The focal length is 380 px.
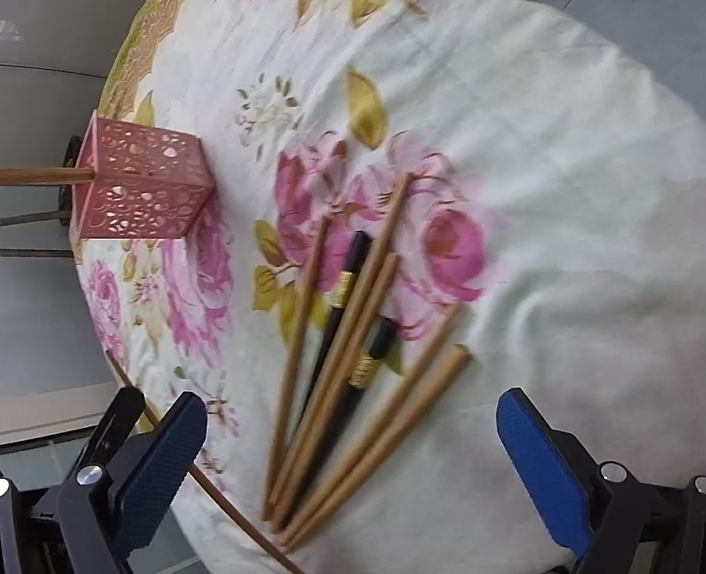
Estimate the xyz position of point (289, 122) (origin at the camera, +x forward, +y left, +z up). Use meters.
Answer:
(0.220, 0.040, 0.104)

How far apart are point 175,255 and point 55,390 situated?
0.559 m

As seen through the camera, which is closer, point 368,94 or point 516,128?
point 516,128

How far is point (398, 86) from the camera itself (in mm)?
171

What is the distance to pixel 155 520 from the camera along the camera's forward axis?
0.236 ft

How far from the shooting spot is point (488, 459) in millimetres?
153

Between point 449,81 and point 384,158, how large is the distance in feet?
0.168

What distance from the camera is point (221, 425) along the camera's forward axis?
28.9cm

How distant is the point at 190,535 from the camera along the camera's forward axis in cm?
35.8

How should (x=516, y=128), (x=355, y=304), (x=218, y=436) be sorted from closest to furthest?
(x=516, y=128) < (x=355, y=304) < (x=218, y=436)

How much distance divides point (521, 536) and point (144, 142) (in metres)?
0.353

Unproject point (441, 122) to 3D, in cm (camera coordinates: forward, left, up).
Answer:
(15.9, -4.1, 7.6)

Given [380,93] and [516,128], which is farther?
[380,93]

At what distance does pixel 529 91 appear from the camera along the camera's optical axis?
132 mm

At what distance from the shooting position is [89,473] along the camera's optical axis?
0.209 ft

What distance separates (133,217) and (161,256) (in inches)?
3.76

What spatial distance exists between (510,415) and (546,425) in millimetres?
18

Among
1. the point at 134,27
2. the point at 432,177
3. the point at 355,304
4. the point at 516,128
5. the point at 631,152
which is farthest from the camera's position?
the point at 134,27

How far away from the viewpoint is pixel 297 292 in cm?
22.3

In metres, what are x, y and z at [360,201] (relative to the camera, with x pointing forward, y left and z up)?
(0.192, -0.004, 0.044)

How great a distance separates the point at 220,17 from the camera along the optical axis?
276 millimetres

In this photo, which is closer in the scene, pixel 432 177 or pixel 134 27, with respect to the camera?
pixel 432 177

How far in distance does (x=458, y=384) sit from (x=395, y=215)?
0.278 feet
